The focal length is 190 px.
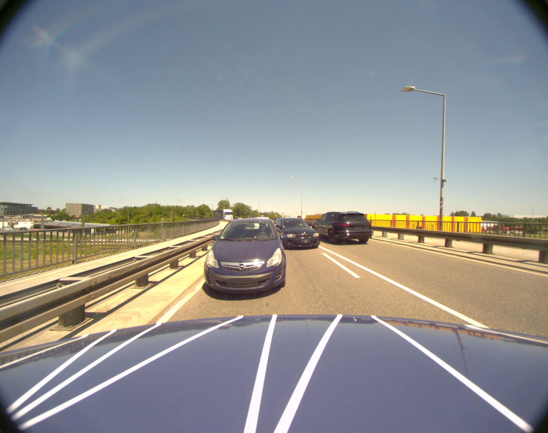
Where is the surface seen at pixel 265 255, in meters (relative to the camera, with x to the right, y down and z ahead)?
(-0.19, 0.74, 3.91)

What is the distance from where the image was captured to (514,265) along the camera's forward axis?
18.1ft

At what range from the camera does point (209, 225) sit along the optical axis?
19820mm

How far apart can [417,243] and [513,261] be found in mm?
3840

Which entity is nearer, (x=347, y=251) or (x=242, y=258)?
(x=242, y=258)

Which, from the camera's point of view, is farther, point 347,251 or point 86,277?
point 347,251

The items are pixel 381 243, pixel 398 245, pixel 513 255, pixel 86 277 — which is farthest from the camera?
pixel 381 243

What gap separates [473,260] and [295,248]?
5953 mm

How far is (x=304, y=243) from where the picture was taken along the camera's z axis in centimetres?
835

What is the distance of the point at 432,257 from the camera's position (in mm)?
7054

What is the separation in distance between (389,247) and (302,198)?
2794 cm

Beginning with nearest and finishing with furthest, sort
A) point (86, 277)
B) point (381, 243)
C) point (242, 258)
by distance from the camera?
point (242, 258) → point (86, 277) → point (381, 243)

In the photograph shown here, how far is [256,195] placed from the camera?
64.4m

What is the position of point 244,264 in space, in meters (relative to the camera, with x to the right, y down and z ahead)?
(-0.56, 0.83, 3.51)

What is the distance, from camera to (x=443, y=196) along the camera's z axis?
11202mm

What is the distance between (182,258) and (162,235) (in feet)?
18.2

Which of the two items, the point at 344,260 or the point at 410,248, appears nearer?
the point at 344,260

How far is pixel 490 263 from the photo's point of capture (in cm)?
592

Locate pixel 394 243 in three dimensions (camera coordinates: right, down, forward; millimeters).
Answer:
(6353, 1295, 10265)

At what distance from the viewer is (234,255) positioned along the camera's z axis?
383 centimetres

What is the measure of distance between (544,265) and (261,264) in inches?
297

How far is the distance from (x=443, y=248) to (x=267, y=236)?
8.06 m

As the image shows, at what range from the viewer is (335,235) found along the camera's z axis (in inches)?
374
